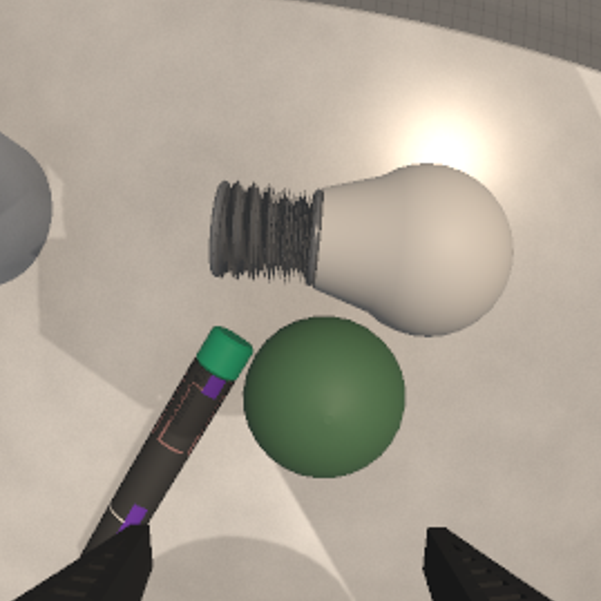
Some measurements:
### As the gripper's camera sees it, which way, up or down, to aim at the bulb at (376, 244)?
Up.

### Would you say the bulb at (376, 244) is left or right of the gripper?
Right.

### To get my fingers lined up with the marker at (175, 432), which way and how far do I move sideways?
Left: 32 millimeters.

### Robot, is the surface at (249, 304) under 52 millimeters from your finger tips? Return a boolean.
False

